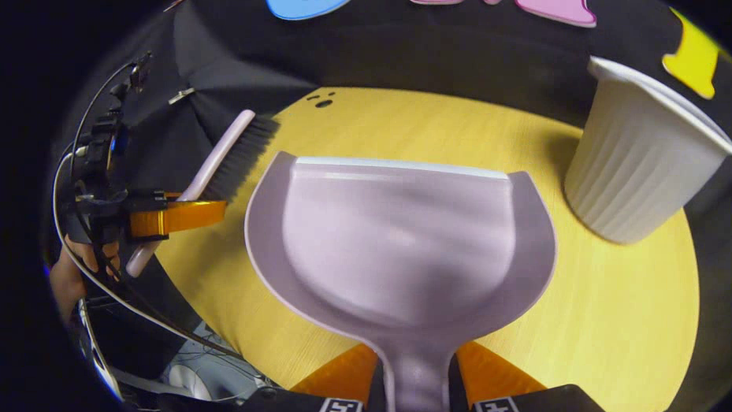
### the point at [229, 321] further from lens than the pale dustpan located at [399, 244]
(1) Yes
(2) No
1

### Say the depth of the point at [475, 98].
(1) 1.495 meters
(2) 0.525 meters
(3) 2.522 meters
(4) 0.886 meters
2

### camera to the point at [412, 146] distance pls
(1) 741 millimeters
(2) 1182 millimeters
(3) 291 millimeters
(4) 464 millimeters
4

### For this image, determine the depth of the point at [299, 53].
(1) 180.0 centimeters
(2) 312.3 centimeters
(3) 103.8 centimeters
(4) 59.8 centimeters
4

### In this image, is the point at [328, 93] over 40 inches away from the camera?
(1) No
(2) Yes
1

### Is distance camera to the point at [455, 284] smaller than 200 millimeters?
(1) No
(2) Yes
2

